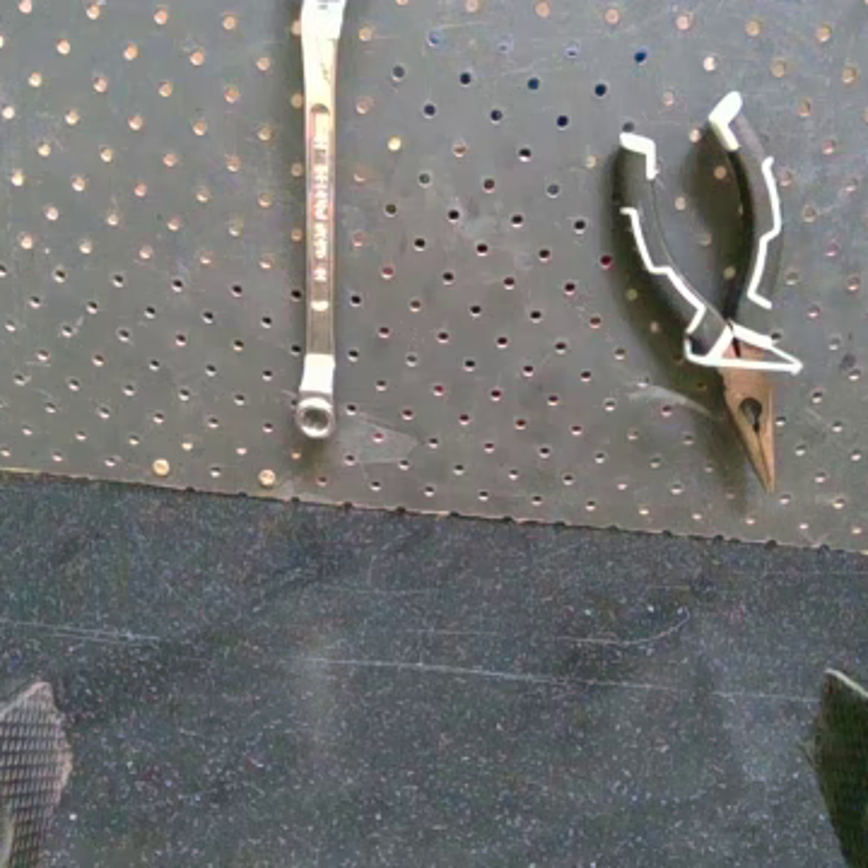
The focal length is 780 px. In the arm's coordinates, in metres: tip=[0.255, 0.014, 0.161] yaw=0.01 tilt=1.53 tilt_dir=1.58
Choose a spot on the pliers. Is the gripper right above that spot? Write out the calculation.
Pliers: pixel (734, 348)
Spot straight below the gripper: below the picture
Offset right in the picture: about 0.117 m
Offset up in the picture: about 0.241 m
Picture right, in the arm's axes = (cos(yaw), sin(yaw)) = (cos(0.01), sin(0.01)) = (1.000, 0.010)
Picture up, in the arm's axes = (-sin(yaw), cos(yaw)) = (-0.010, 1.000)
Move = offset right * picture right + offset up * picture up = 0.117 * (1.000, 0.010) + 0.241 * (-0.010, 1.000) = (0.115, 0.242) m
Goal = tip + move = (0.255, 0.014) + (0.115, 0.242) = (0.370, 0.256) m
Length of the move = sqrt(0.115^2 + 0.242^2) = 0.268 m
Lined up (within 0.02 m)? 0.268 >= 0.02, so no
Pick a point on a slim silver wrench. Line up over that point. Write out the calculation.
Slim silver wrench: pixel (321, 329)
Spot straight below the gripper: below the picture
Offset right in the picture: about -0.056 m
Offset up in the picture: about 0.250 m
Picture right, in the arm's axes = (cos(yaw), sin(yaw)) = (cos(0.01), sin(0.01)) = (1.000, 0.010)
Picture up, in the arm's axes = (-sin(yaw), cos(yaw)) = (-0.010, 1.000)
Move = offset right * picture right + offset up * picture up = -0.056 * (1.000, 0.010) + 0.250 * (-0.010, 1.000) = (-0.059, 0.249) m
Goal = tip + move = (0.255, 0.014) + (-0.059, 0.249) = (0.196, 0.263) m
Length of the move = sqrt((-0.059)^2 + 0.249^2) = 0.256 m
Lined up before the move (within 0.02 m)? 0.256 >= 0.02, so no
